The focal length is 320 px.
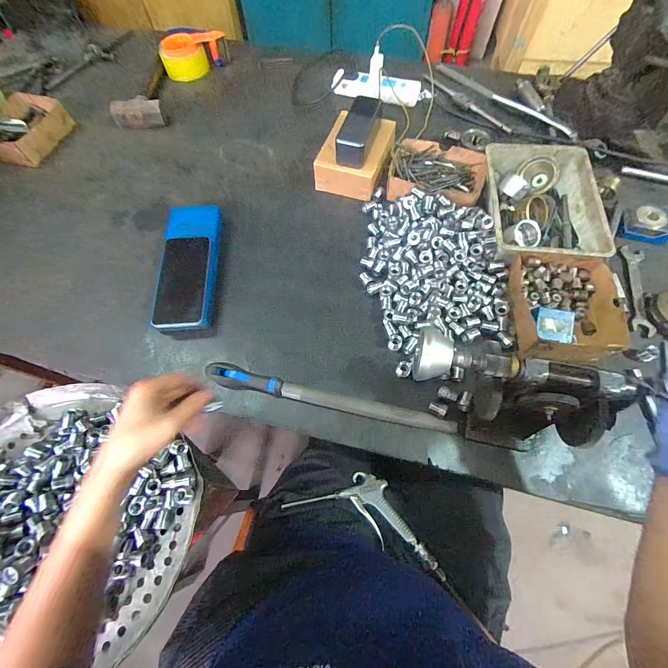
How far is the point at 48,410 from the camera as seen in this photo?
50.6 cm

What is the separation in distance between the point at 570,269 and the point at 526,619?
941 millimetres

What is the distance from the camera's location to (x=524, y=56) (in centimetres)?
164.9

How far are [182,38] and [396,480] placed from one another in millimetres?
1150

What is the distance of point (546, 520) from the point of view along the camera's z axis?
954 mm

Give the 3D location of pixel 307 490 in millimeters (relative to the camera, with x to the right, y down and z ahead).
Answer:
(-43, 255, 524)

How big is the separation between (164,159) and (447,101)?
67.3cm

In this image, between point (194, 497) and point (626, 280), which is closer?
point (194, 497)

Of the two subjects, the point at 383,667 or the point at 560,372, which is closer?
the point at 560,372

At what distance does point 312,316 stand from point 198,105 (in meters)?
0.677

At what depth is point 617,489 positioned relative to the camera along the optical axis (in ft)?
1.386

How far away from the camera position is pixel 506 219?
0.622 meters

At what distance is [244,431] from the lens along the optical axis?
103.8 centimetres

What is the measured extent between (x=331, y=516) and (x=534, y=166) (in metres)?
0.720

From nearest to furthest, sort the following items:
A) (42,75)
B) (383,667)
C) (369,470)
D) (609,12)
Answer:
(383,667) → (369,470) → (42,75) → (609,12)

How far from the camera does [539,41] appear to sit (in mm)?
1584

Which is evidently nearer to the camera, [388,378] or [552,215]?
[388,378]

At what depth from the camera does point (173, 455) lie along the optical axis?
483mm

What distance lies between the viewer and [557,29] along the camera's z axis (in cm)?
152.3

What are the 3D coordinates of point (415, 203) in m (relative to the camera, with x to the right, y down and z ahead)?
(0.145, -0.233, 0.580)

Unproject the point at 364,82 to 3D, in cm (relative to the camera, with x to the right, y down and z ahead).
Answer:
(7.2, -59.3, 76.2)

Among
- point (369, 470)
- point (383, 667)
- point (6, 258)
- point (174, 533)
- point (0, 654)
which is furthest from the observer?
point (6, 258)

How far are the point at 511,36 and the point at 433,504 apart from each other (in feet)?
7.305
